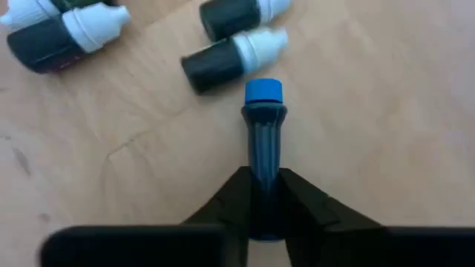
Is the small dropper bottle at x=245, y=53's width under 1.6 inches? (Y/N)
Y.
